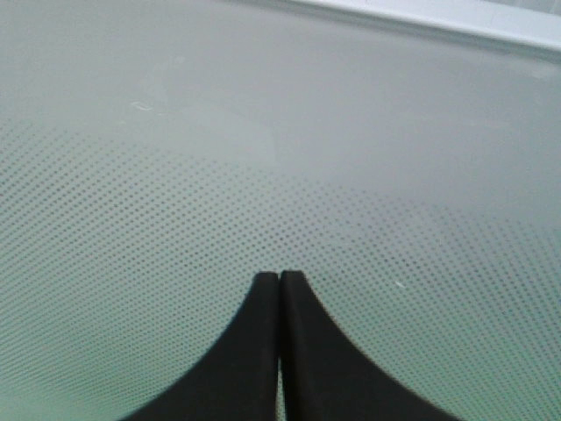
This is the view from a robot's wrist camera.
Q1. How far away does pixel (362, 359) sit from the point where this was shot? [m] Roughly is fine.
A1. That's 0.08 meters.

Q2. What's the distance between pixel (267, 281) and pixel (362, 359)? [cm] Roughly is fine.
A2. 4 centimeters

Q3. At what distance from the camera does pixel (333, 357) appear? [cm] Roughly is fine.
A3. Roughly 8 centimeters from the viewpoint.

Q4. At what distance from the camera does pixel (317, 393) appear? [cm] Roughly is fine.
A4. About 6 centimeters from the camera.

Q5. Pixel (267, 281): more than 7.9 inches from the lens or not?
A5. No

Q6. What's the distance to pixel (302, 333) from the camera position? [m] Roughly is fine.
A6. It's roughly 0.09 meters from the lens.

